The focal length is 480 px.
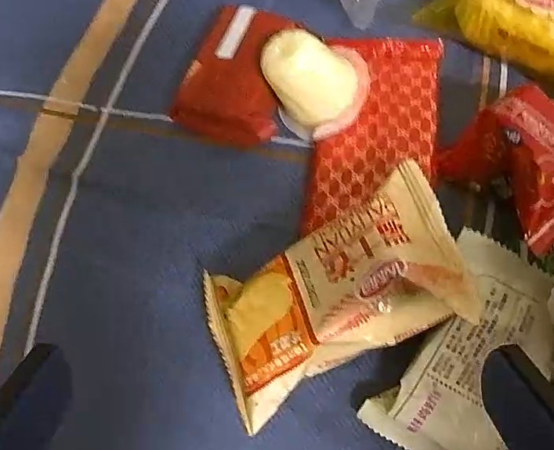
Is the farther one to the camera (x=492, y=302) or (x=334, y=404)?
(x=334, y=404)

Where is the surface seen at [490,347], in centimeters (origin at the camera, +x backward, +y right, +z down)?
(-15.6, 7.6, 4.4)

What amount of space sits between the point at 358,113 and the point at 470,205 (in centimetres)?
6.5

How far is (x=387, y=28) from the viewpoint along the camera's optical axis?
23.5cm

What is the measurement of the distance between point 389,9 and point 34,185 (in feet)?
0.714

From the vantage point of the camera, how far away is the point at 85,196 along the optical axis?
0.765ft

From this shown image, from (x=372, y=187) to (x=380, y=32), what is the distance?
0.093 m

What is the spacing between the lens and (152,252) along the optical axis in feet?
0.716

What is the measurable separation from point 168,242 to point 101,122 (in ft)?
0.271

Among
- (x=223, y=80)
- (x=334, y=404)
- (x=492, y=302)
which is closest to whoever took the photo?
(x=492, y=302)

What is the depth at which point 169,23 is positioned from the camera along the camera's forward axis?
0.259 m

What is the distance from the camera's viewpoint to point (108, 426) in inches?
7.75

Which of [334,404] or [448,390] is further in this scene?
[334,404]

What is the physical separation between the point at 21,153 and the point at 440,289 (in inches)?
9.20

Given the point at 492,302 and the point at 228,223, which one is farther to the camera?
the point at 228,223

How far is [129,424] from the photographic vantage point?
196 mm

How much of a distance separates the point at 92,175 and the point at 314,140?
11.5 centimetres

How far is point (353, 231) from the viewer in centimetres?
16.6

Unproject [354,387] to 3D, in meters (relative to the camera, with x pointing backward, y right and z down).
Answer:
(-0.188, 0.032, 0.067)

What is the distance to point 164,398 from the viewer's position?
19.7 cm

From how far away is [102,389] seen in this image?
0.665ft

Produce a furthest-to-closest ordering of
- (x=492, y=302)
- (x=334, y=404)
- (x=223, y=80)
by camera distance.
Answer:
1. (x=223, y=80)
2. (x=334, y=404)
3. (x=492, y=302)

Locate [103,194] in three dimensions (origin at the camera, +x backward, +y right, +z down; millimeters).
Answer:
(-232, -88, -15)
